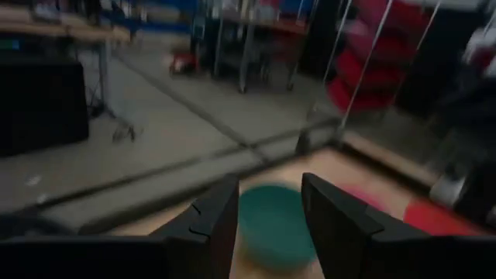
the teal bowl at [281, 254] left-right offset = 3.0 cm right.
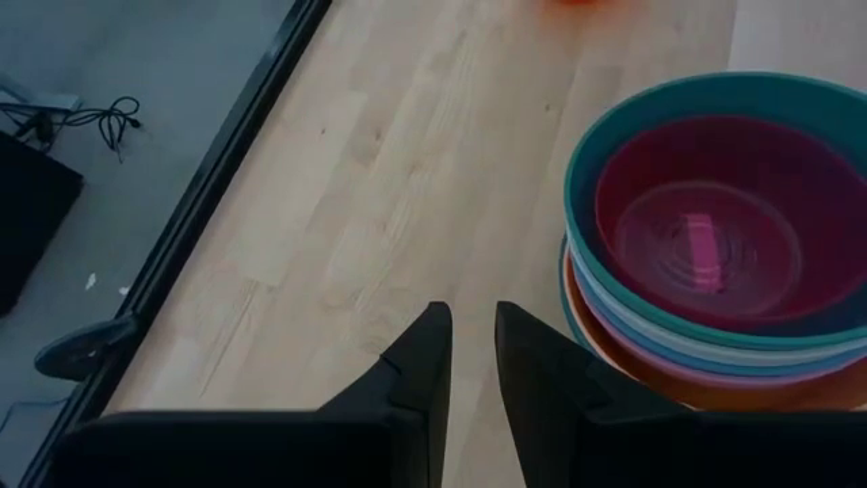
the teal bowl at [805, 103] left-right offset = 17.2 cm right.
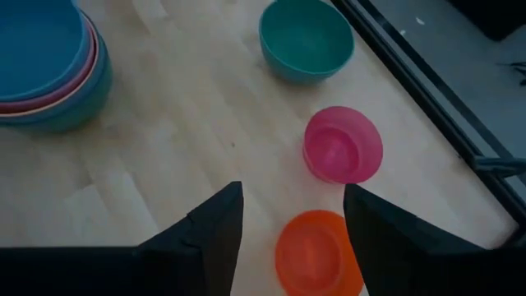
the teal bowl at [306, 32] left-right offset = 6.1 cm right.
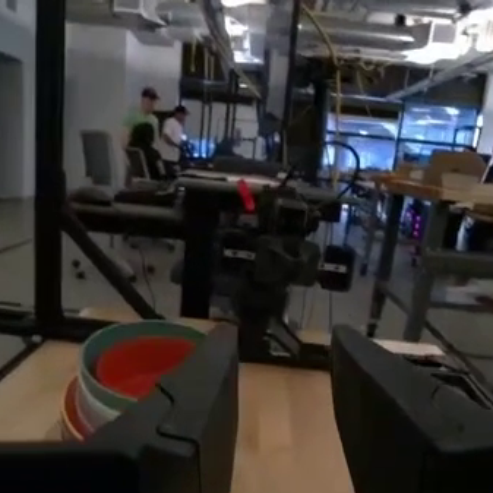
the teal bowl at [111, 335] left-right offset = 14.1 cm left.
